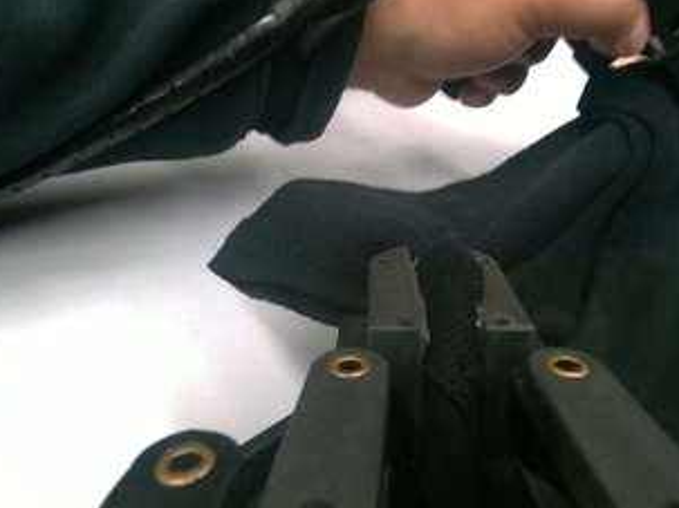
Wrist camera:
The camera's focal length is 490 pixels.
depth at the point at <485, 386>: 77 millimeters.
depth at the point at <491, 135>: 308 millimeters.
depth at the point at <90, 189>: 242 millimeters.
